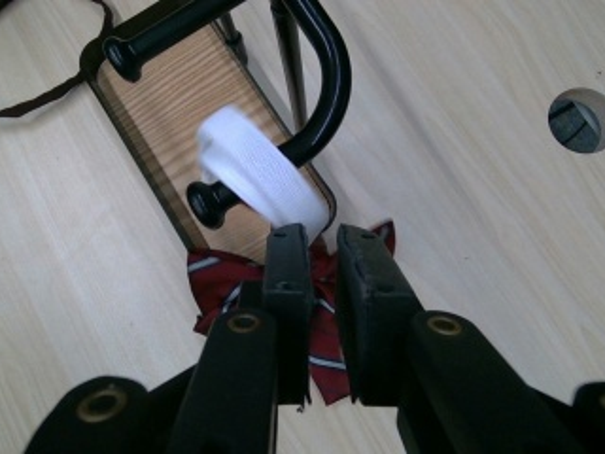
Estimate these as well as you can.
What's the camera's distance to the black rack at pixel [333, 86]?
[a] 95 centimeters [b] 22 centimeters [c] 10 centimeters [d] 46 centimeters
c
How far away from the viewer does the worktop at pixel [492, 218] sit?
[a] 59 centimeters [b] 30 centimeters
b
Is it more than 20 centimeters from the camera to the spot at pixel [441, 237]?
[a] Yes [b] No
a
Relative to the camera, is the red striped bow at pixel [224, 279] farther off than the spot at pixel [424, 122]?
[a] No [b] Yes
a
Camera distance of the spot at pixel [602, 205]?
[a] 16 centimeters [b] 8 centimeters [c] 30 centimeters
c
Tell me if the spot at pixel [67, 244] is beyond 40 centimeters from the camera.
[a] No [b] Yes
a
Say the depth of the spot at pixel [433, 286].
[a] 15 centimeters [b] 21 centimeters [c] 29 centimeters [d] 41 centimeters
c
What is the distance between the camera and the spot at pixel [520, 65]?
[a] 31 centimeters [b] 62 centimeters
a
